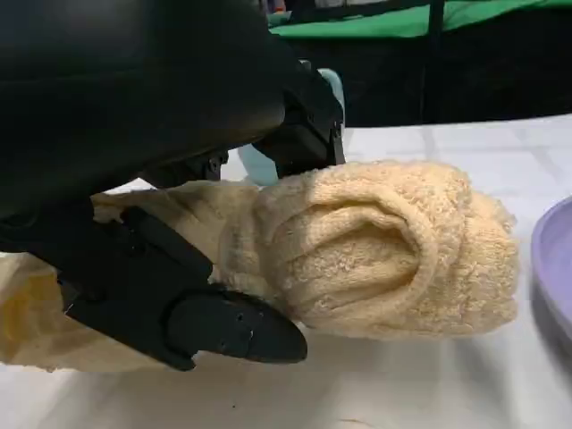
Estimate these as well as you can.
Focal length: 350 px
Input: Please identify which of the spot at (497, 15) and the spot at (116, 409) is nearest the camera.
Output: The spot at (116, 409)
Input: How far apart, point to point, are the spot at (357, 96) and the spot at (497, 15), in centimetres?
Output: Approx. 26.8 cm
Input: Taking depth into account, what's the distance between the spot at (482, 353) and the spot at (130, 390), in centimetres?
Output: Approx. 15.3 cm
